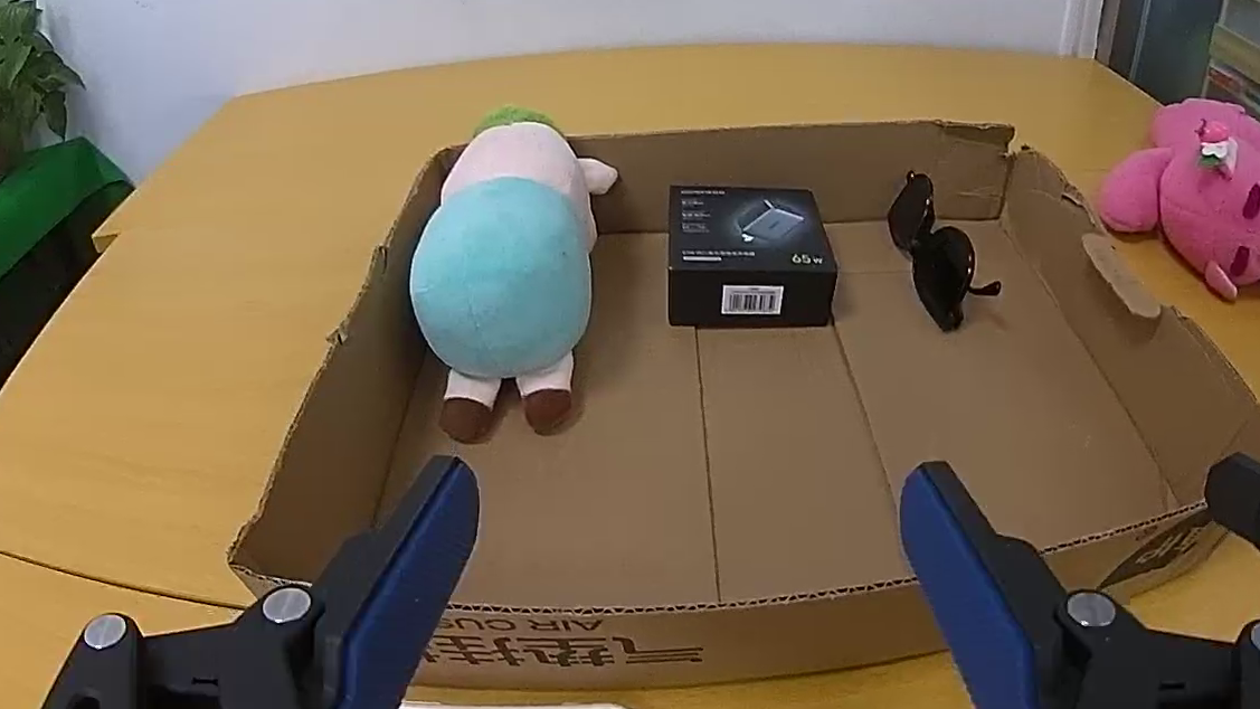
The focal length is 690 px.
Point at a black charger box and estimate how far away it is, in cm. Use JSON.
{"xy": [748, 253], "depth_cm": 40.9}
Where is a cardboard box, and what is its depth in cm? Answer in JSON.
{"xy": [704, 530], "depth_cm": 30.4}
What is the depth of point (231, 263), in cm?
49.7
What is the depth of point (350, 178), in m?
0.610
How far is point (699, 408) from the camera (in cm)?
36.8
